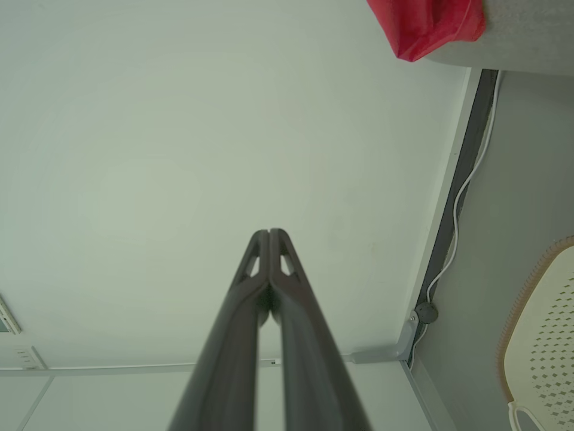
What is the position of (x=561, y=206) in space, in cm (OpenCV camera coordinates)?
(43.4, -1.4, 49.2)

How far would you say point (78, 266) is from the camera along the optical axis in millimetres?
675

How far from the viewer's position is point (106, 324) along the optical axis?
0.775 meters

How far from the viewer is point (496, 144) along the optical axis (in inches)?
23.98

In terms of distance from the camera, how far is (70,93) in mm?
498

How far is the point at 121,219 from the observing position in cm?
63.4

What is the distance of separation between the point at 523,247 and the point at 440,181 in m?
0.208

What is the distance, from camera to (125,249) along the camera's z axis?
0.672 meters

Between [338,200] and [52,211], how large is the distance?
63.9cm

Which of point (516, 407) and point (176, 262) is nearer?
point (516, 407)

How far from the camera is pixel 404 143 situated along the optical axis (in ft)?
2.129

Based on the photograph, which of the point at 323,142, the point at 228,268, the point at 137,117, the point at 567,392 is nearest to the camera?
the point at 567,392

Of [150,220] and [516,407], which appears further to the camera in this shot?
[150,220]

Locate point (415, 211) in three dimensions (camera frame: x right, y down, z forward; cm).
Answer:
(30.7, -0.9, 73.7)

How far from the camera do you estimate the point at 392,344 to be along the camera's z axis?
0.955 m

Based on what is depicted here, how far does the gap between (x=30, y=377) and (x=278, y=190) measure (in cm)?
93.8

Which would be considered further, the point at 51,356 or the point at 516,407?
the point at 51,356

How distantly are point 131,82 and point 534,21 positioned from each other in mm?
551

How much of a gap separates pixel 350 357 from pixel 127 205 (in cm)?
78.1

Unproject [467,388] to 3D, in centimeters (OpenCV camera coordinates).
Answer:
(43.4, 41.8, 73.9)

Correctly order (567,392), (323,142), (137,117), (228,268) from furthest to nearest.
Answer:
1. (228,268)
2. (323,142)
3. (137,117)
4. (567,392)

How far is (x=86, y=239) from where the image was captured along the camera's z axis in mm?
645

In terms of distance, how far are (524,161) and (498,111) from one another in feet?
0.385
